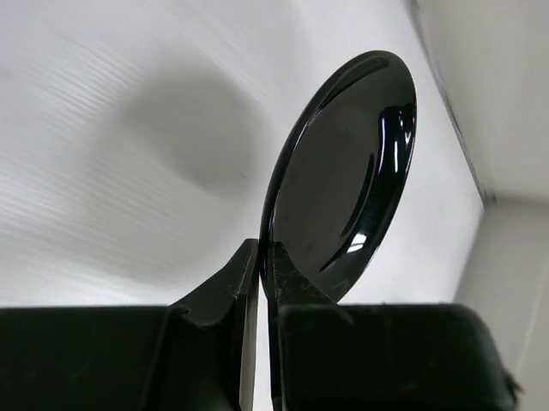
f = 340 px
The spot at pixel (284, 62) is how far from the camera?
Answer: The spot at pixel (284, 62) sits about 10.4 inches away.
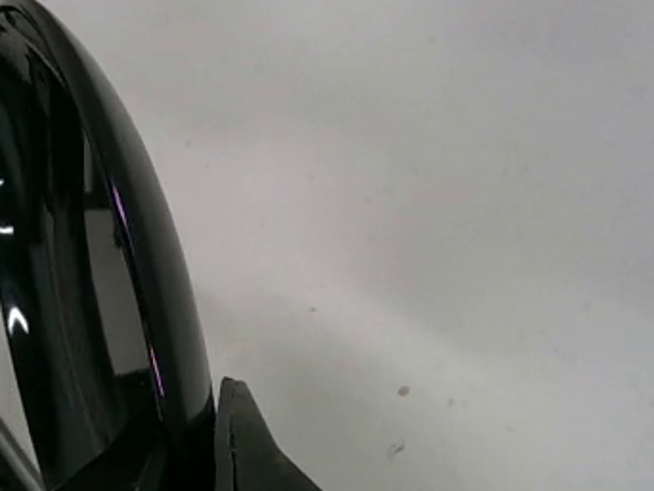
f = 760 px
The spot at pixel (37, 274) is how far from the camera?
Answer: The spot at pixel (37, 274) sits about 8.1 inches away.
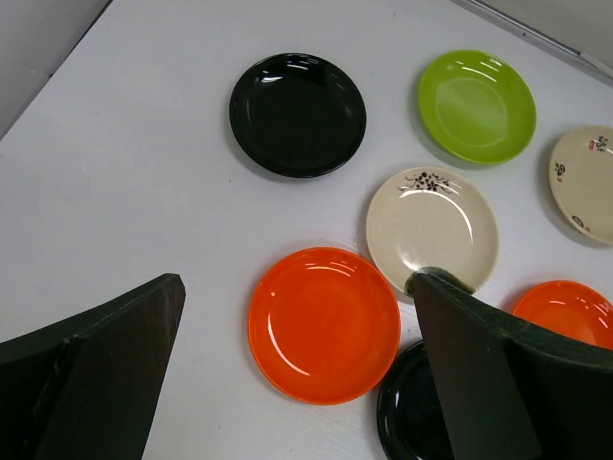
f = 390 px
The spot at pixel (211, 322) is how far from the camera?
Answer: The spot at pixel (211, 322) sits about 15.0 inches away.
